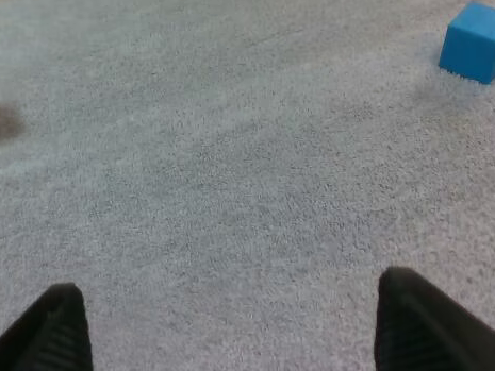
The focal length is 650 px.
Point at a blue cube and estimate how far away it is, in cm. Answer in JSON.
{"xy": [481, 41], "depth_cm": 45.6}
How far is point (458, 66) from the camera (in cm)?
47.9
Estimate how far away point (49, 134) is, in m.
0.464
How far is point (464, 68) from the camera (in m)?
0.476
